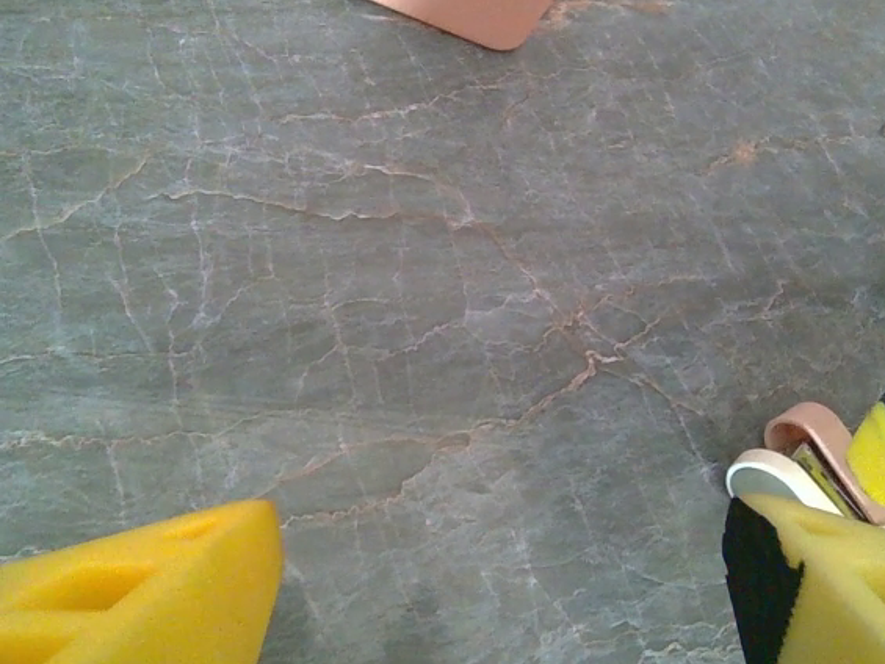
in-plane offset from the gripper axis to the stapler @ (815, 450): 4.1 inches to the right / 2.3 inches down
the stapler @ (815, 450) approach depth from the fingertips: 3.6 inches
